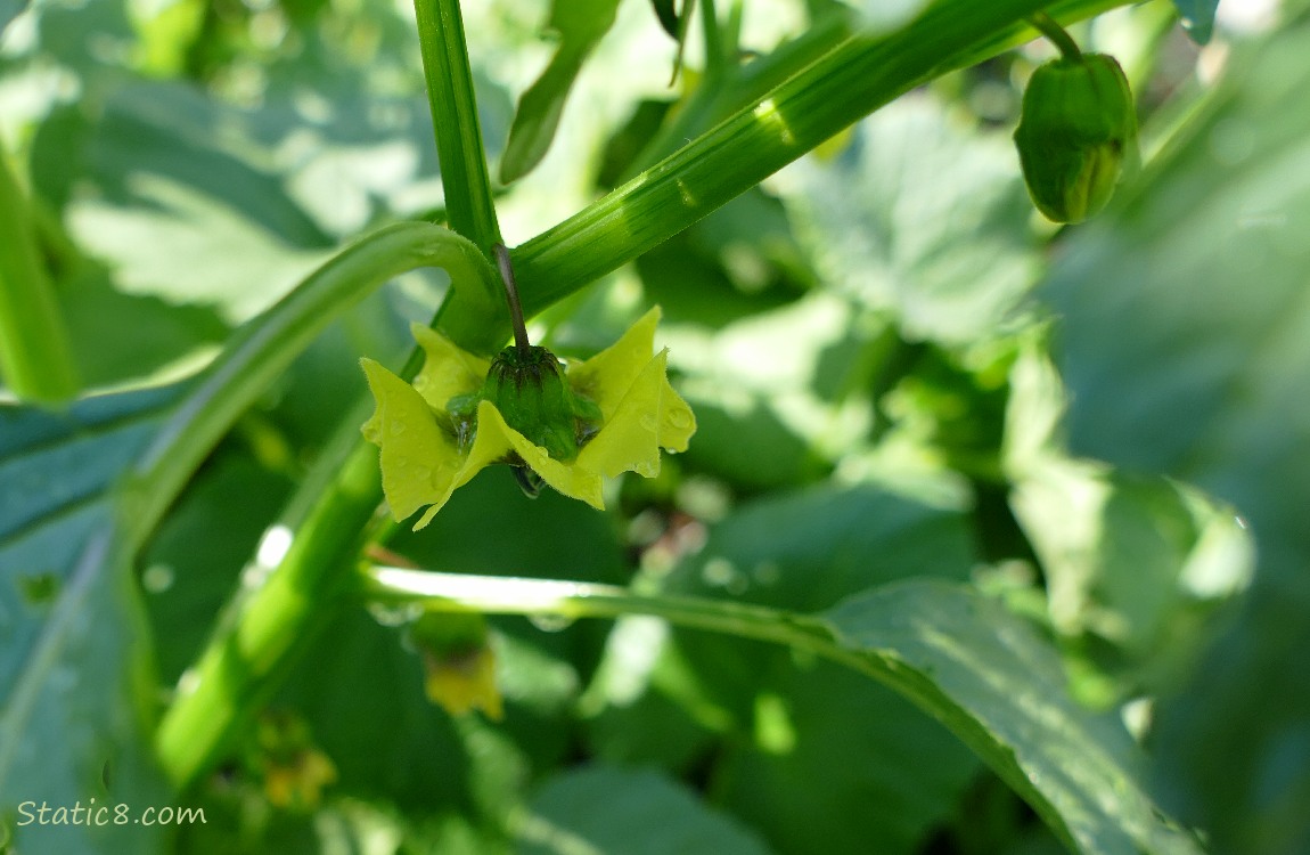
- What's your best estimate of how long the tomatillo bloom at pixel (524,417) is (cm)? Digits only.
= 2.2
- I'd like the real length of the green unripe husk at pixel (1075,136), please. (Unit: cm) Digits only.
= 1.2
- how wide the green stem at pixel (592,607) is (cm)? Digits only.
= 0.2
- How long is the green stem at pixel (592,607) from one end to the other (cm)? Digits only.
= 3.9
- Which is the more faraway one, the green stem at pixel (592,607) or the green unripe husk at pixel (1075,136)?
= green stem
